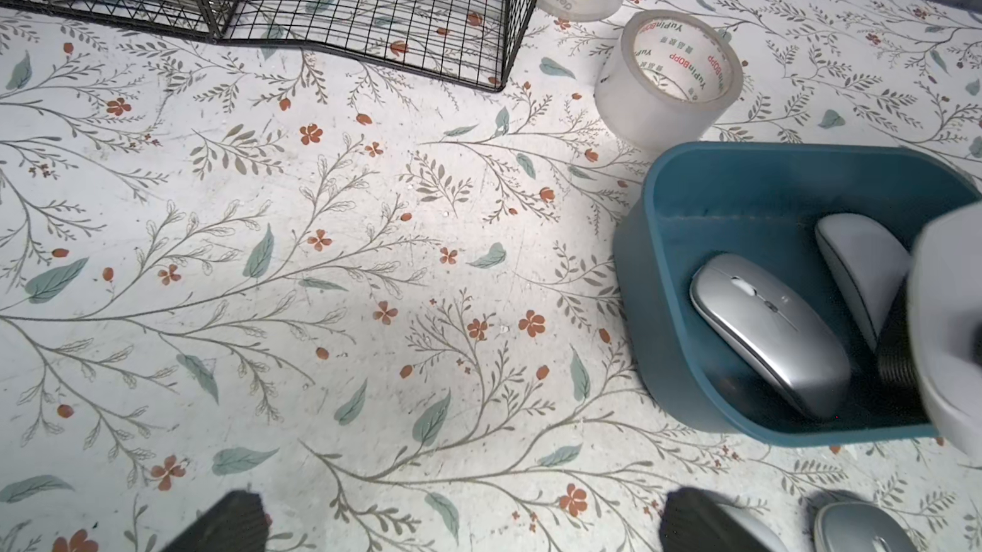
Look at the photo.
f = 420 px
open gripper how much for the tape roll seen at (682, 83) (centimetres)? Around 8.8 cm, I'd say.
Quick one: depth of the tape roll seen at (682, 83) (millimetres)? It's roughly 360 mm from the lens.
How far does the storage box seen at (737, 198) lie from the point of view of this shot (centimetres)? Roughly 30.3 cm from the viewpoint.
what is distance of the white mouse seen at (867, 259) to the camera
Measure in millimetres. Somewhere near 295 mm.
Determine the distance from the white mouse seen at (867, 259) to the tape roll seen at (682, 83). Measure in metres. Close to 0.182 m.
